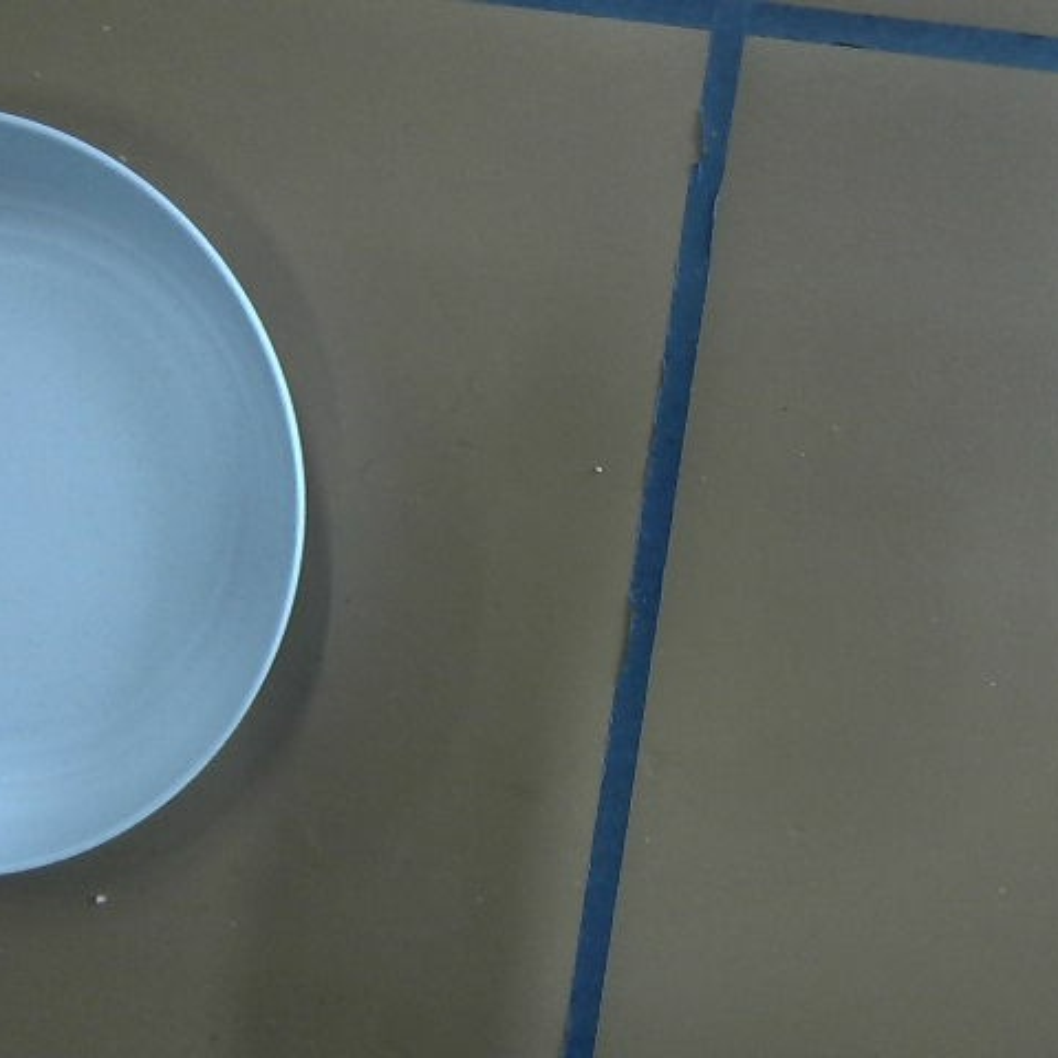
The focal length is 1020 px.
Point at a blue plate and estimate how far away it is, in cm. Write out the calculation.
Location: (115, 483)
Opposite edges: (113, 162), (113, 834)
Span in pixels = 834 - 162 = 672 px
Physical span ~ 19.7 cm
Distance = focal length * physical span / span in pixels = 1020 * 19.7 / 672 = 29.9 cm
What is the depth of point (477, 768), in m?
0.323
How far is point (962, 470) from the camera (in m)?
0.311
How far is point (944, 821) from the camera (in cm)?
31.7
